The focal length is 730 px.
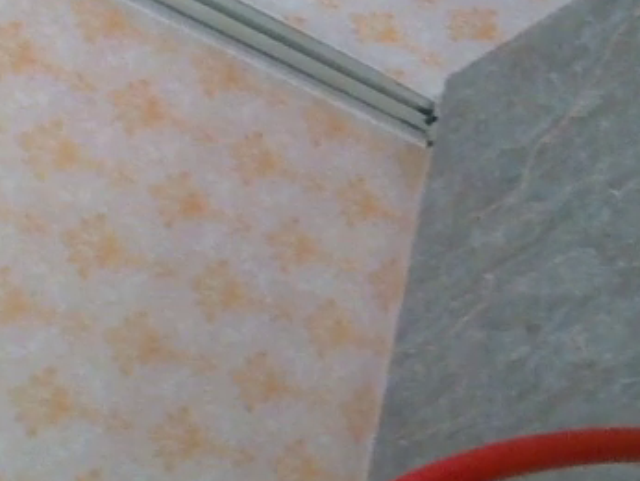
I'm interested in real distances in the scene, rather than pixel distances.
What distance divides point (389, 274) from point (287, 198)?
0.14 meters

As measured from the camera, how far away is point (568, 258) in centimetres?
51.7

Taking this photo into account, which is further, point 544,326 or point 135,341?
point 135,341

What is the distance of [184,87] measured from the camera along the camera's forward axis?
0.71m

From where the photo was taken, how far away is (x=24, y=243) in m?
0.61

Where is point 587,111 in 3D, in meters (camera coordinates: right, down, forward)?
(0.199, -0.095, 0.555)

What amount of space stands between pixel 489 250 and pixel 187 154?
299 millimetres

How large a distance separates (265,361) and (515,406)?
10.52 inches

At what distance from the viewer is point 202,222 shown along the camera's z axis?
2.276ft

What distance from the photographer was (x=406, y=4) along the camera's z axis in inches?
26.72

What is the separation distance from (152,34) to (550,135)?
0.38 meters

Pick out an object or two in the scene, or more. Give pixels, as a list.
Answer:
- red strand (518,461)

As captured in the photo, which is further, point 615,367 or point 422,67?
point 422,67

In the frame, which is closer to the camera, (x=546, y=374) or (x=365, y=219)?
(x=546, y=374)

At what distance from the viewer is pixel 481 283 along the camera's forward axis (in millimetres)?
591

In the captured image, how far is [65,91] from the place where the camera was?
0.66 meters

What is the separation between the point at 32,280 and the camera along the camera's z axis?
610 mm

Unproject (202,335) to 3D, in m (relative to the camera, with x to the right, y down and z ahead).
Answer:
(-0.111, 0.090, 0.672)
